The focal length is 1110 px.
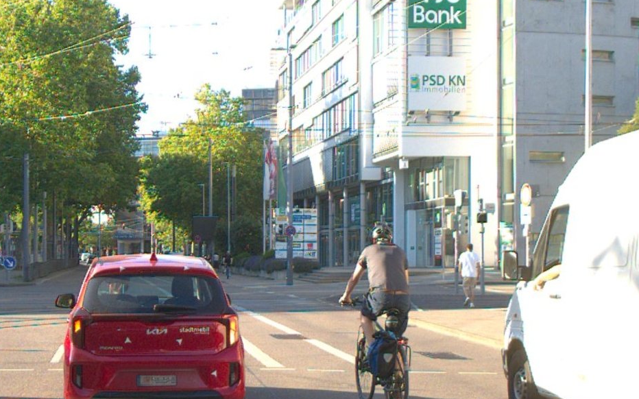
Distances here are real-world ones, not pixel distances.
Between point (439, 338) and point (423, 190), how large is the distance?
50277 millimetres

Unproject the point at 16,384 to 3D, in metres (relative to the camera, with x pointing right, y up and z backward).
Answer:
(-3.52, -2.05, -12.56)

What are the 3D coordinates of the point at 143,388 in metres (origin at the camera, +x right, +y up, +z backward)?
(-1.45, -1.48, -8.99)

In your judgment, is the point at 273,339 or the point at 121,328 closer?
the point at 121,328

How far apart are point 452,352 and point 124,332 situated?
33.7 ft

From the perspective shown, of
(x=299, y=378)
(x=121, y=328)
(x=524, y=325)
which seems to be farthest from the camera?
(x=299, y=378)

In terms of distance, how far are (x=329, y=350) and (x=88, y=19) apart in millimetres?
64342

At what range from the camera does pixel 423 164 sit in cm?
7135

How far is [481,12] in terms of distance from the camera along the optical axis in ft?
224

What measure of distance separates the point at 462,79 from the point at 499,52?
3124 mm

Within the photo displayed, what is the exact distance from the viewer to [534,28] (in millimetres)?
63326

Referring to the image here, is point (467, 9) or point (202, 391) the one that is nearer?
point (202, 391)

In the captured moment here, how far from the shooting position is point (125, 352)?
903 centimetres

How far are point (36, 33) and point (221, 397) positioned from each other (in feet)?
182

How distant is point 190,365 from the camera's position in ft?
29.8

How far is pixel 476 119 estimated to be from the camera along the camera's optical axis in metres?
67.8

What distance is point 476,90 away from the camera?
6790cm

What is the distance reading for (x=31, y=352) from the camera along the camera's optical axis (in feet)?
54.9

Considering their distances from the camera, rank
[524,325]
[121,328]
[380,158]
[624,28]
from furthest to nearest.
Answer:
[380,158] > [624,28] > [524,325] > [121,328]

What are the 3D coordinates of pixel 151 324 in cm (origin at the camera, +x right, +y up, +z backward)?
(-140, -100, -913)

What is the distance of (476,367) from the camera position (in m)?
15.8

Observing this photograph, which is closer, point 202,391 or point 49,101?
point 202,391

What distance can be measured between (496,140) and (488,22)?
773 cm
